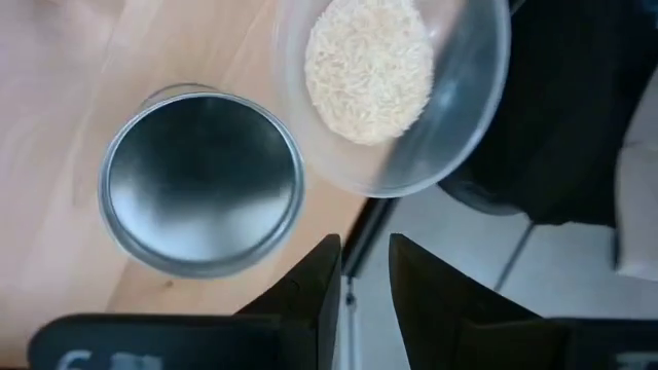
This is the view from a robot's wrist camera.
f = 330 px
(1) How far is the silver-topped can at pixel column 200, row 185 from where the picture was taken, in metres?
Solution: 0.113
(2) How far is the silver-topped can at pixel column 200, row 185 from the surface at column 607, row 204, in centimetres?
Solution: 60.4
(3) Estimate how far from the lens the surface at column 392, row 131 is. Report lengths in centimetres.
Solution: 23.7
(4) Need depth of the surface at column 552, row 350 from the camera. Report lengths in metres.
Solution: 0.037
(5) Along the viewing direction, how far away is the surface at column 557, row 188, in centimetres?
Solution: 50.7
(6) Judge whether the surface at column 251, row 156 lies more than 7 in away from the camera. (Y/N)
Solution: N
